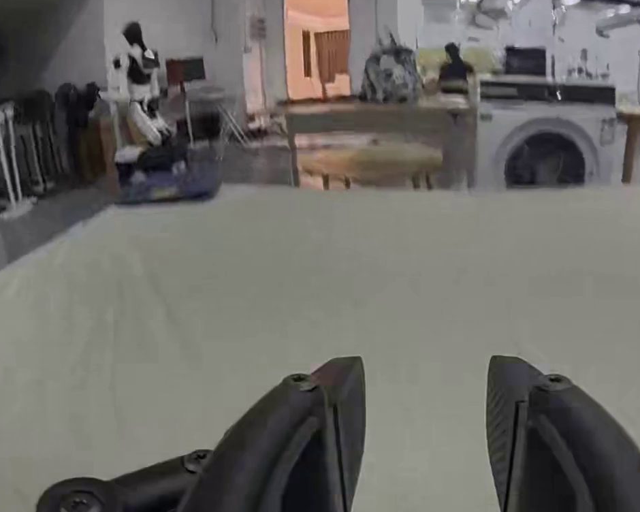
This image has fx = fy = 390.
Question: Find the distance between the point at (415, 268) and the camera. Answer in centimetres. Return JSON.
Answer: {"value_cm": 61.7}

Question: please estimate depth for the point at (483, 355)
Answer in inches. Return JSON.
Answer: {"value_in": 16.4}

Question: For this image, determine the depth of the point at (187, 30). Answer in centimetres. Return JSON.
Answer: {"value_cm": 512.5}

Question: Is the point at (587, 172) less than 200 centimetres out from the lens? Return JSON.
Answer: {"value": true}

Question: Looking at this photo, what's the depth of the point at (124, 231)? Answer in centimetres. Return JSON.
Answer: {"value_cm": 83.1}

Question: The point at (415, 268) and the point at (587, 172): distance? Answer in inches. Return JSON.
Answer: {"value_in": 45.6}

